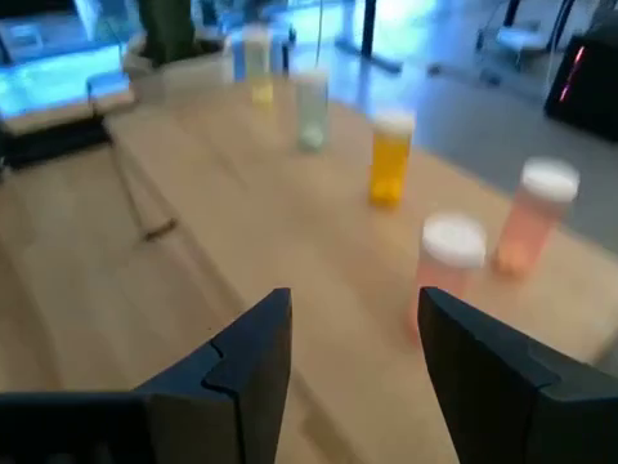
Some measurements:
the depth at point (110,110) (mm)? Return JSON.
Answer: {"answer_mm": 681}
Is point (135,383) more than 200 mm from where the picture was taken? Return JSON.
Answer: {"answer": true}
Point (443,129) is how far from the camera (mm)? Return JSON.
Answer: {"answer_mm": 2403}
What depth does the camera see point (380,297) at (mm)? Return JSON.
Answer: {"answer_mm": 229}
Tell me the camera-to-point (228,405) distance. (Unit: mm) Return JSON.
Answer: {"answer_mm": 56}
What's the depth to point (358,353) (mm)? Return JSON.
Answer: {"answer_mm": 201}
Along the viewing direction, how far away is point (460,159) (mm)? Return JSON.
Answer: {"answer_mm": 2166}
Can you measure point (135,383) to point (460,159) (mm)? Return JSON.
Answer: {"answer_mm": 2110}
